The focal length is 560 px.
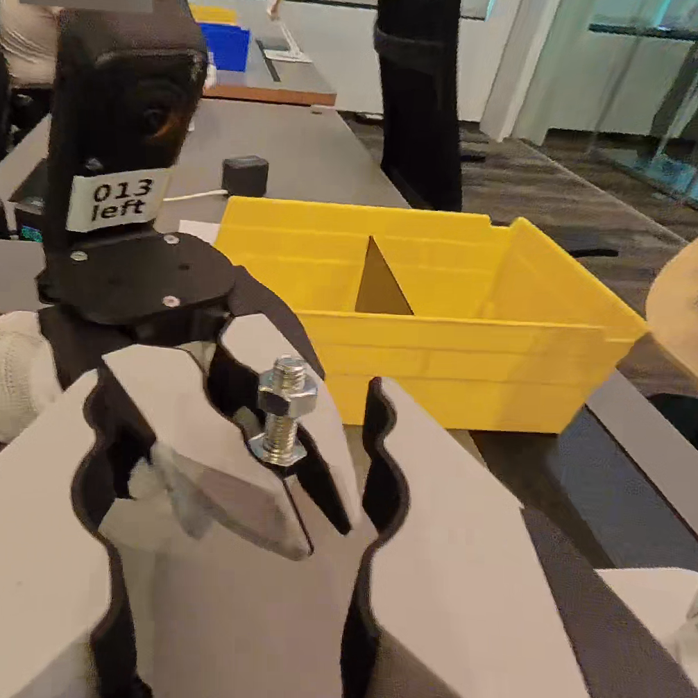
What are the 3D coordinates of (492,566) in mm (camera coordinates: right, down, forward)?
(19, 32, 82)

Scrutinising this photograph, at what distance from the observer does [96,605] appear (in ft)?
0.209

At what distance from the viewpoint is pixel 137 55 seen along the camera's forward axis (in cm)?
16.5

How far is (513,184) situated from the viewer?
417.1 cm

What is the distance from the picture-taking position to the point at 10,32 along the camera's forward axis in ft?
6.203

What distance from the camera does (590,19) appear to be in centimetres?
502.7

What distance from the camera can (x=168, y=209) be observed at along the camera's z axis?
913 mm

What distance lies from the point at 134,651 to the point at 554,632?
0.193 ft

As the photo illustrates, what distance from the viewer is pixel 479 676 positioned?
0.213 ft

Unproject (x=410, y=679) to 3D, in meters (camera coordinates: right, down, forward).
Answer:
(0.007, 0.040, 0.065)

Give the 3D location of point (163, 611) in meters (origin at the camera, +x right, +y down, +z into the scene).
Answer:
(-0.099, 0.140, 0.265)

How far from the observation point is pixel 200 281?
0.716 feet

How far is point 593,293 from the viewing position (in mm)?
484
